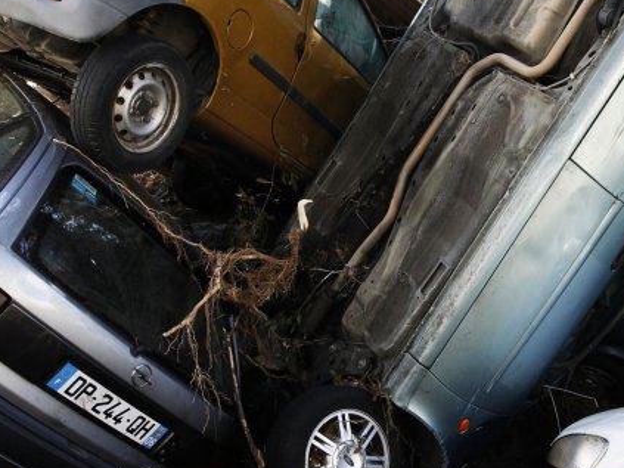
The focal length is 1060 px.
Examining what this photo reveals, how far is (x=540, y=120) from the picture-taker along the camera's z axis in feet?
14.6

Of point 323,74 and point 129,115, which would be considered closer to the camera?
point 129,115

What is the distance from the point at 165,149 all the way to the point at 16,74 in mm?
1073

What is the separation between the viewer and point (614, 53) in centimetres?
432

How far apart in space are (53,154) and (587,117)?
2191 mm

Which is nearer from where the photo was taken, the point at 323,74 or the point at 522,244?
the point at 522,244

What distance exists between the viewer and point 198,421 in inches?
176

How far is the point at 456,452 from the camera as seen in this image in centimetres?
451

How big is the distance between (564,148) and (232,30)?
181 cm

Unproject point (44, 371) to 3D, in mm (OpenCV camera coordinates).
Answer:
(-976, 506, 4011)

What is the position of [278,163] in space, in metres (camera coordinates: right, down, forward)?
(-0.18, -0.38, 5.76)

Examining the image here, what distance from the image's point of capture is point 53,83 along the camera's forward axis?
552 centimetres

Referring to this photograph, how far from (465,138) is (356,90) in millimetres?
1387

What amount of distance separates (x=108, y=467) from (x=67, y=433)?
22 cm

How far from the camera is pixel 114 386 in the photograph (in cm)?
419

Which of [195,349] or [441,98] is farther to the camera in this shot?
[441,98]

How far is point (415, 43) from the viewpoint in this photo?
5.43 meters

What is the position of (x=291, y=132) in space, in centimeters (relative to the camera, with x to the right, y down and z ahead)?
(-11, -55, 574)

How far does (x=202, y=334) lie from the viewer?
4598 millimetres

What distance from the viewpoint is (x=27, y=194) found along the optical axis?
4217 millimetres

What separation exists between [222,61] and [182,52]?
196 millimetres
